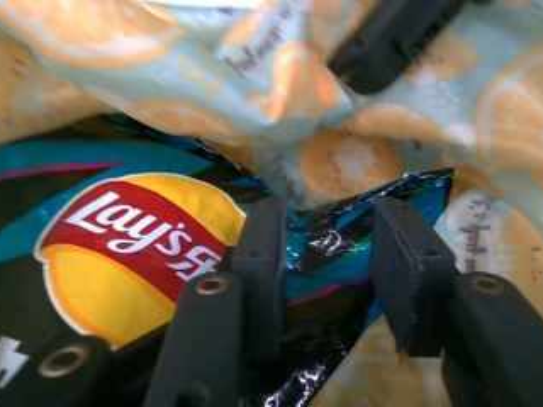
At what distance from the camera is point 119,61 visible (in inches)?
3.52

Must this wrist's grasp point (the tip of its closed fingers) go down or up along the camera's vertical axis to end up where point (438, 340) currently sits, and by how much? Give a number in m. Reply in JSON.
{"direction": "down", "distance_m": 0.021}

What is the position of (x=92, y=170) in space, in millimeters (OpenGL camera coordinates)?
(-47, 9, -99)

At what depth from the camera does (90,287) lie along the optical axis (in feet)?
0.262

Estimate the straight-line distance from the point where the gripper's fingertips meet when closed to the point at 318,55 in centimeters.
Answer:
5.1

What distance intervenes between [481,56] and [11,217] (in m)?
0.131

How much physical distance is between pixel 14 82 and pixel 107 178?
35 mm

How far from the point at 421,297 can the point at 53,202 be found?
8.8 centimetres

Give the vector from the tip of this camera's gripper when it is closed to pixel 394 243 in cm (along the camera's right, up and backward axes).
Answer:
(0.9, -0.2, 3.5)

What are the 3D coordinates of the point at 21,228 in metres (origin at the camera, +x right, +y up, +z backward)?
(-0.059, -0.006, -0.090)

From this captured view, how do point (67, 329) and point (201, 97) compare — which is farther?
point (201, 97)

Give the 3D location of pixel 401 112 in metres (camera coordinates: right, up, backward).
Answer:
(0.040, 0.028, -0.111)

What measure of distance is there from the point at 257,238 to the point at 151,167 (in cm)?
4.4

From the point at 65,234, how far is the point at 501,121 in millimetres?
118

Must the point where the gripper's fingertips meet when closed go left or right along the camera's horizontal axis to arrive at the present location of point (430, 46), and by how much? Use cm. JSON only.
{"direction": "right", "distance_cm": 3.0}

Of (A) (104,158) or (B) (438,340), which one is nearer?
(B) (438,340)

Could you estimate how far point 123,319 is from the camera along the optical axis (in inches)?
2.97

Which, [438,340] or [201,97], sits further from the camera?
[201,97]

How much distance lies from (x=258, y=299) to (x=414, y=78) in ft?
0.272

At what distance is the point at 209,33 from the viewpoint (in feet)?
0.344

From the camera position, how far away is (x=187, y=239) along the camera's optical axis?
0.093m

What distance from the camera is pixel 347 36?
0.107 m

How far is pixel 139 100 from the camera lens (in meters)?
0.094

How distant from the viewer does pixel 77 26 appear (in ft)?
0.286

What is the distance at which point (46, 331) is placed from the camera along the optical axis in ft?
0.221
